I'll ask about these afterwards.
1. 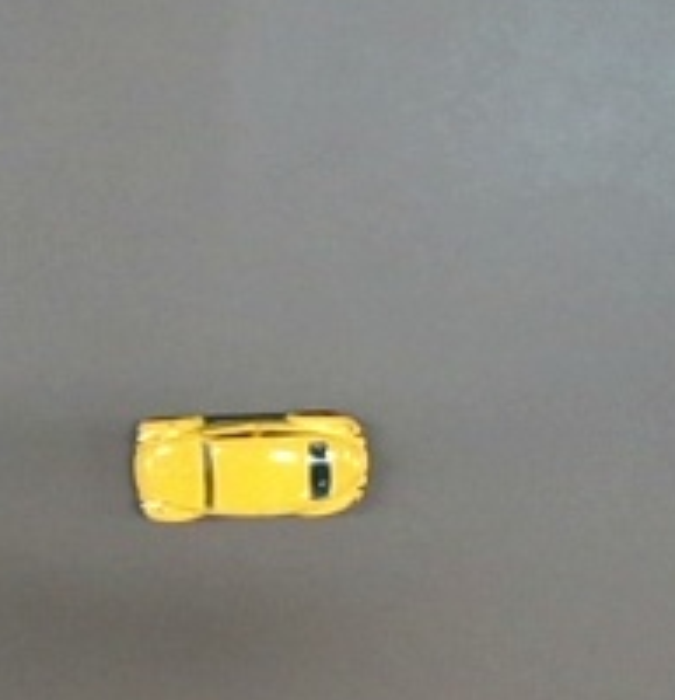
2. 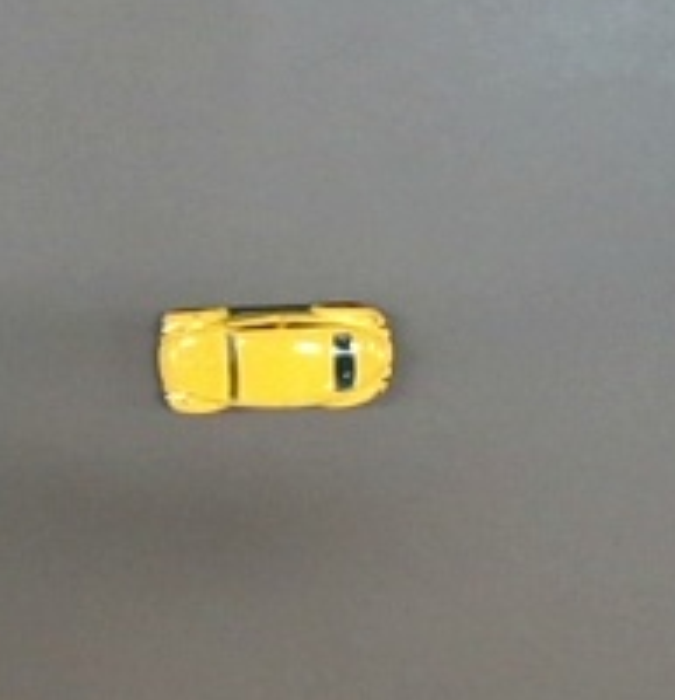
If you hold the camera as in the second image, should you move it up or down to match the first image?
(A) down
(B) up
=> (B) up
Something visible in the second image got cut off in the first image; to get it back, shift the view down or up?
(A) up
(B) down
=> (B) down
